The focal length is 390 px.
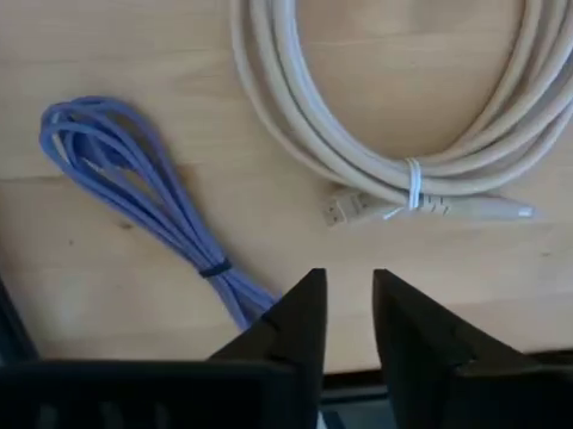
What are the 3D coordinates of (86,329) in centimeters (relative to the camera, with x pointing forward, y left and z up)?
(22.5, 11.3, -6.5)

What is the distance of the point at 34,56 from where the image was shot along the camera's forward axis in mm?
161

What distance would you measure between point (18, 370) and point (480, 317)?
0.251m

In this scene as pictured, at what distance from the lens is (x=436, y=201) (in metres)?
0.169

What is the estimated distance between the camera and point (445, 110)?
0.175m

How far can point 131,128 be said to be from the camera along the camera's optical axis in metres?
0.176

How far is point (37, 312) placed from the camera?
0.218m

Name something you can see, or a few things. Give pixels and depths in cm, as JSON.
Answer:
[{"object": "tied coil", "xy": [427, 119], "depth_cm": 17.7}]

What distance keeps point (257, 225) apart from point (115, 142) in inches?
2.95

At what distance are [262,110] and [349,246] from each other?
0.086 meters

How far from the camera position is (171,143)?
17.9 centimetres

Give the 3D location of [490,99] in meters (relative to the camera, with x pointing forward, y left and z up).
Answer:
(0.173, -0.095, 0.054)

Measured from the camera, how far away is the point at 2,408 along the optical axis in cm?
3.8

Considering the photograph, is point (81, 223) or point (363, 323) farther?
point (363, 323)

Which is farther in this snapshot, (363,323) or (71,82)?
(363,323)

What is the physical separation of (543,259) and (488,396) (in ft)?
0.693

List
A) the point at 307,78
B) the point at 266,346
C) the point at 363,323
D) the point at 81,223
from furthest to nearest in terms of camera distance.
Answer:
the point at 363,323
the point at 81,223
the point at 307,78
the point at 266,346

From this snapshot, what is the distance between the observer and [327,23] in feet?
0.519
